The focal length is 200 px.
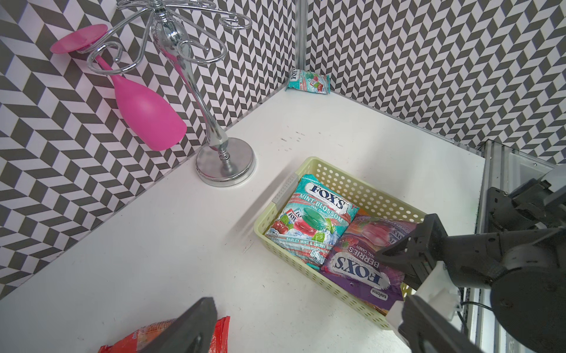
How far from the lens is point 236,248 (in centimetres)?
40.6

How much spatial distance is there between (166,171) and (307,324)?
466 mm

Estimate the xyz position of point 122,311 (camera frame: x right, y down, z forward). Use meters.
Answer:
(-0.305, 0.200, 0.341)

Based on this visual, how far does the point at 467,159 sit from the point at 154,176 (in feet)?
2.787

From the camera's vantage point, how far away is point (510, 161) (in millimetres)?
578

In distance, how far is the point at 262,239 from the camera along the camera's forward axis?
355mm

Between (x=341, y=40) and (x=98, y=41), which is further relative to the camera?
(x=341, y=40)

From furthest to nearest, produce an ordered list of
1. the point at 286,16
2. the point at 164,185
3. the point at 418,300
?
the point at 286,16 > the point at 164,185 > the point at 418,300

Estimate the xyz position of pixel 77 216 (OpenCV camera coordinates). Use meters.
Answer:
(-0.434, 0.051, 0.387)

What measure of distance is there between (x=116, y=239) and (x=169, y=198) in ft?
0.391

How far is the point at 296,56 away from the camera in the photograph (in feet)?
2.427

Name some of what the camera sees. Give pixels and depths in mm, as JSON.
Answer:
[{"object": "purple candy bag", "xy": [358, 268], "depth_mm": 325}, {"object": "pale green basket", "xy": [291, 254], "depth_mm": 346}, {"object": "red candy bag", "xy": [221, 334], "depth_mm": 300}, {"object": "teal candy bag", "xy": [309, 223], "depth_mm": 365}]

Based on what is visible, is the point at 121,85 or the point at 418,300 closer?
the point at 418,300

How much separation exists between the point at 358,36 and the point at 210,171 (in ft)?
1.961

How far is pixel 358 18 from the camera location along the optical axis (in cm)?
60.1

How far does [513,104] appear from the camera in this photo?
54.4cm

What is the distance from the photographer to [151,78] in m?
0.395

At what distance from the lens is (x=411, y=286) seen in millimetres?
274
